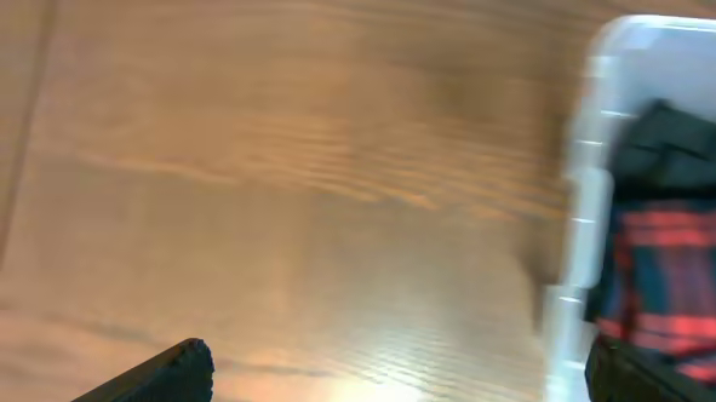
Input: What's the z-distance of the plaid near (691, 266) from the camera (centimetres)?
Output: 27.7 centimeters
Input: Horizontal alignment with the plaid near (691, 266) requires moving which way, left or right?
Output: right
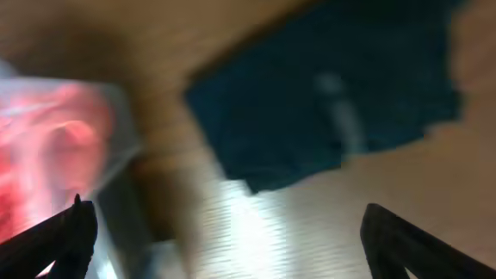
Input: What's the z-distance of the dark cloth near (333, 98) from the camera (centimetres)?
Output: 22.3 centimeters
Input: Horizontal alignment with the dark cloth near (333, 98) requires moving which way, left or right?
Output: right
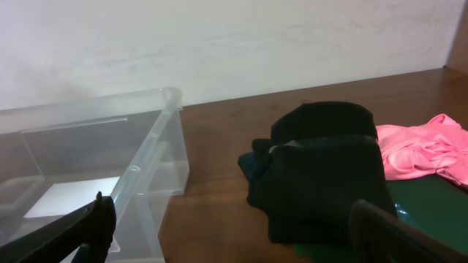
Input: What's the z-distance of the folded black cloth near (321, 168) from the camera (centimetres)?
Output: 22.1 centimeters
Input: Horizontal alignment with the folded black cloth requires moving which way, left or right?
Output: right
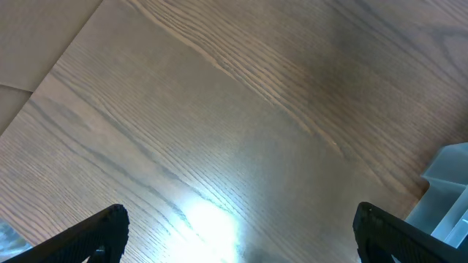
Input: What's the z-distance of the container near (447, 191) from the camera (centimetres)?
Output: 33.2 centimeters
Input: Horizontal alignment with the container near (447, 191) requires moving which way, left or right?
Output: right
